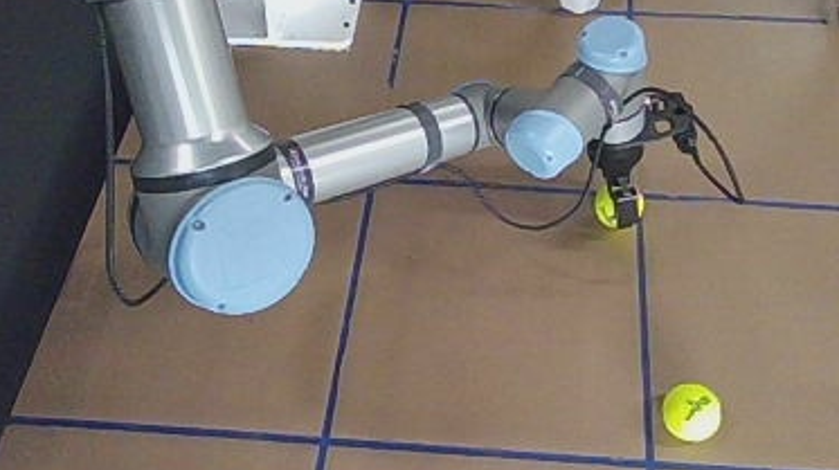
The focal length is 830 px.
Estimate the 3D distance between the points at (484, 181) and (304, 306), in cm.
32.6
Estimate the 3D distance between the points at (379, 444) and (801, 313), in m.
0.586
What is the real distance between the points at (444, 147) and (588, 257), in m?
0.325
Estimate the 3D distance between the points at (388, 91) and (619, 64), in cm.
53.8
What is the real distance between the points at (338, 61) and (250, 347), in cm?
52.7
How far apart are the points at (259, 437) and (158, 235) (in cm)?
44.3
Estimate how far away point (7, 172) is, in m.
1.143
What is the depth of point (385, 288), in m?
1.147
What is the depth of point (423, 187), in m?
1.242
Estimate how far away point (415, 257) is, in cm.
117.3
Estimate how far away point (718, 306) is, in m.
1.129
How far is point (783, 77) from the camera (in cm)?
137.6
